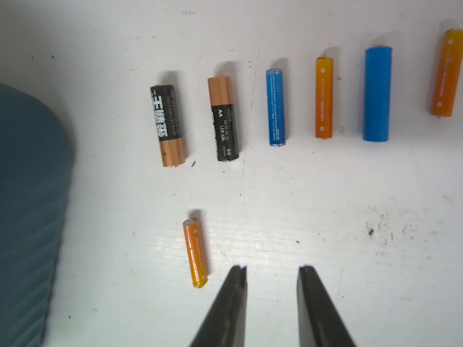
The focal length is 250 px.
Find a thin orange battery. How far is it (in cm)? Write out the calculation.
Location: (191, 226)
Edges: (190, 218), (201, 287)
Span in pixels = sqrt((201 - 190)**2 + (287 - 218)**2) = 70 px
True span ~ 4.6 cm
Depth = focal length * true span / span in pixels = 250 * 4.6 / 70 = 16.4 cm
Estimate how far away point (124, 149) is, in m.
0.18
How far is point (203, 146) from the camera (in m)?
0.17
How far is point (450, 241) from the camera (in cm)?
15.6
